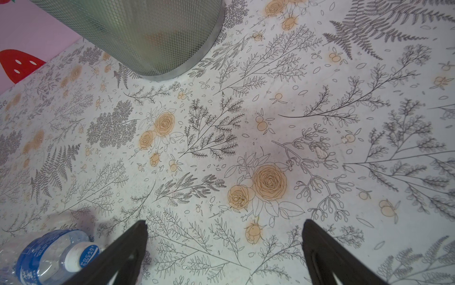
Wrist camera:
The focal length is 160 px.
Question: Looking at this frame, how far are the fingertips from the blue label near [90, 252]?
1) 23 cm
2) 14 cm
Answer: 1)

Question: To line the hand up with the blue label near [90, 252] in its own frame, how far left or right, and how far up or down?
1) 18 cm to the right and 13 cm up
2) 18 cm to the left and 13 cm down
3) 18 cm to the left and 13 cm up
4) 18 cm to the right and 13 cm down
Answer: 2)

